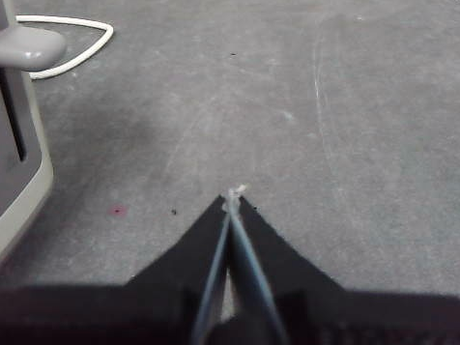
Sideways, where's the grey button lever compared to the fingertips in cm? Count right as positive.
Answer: -9.5
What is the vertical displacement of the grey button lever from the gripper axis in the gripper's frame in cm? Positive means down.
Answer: -3.1
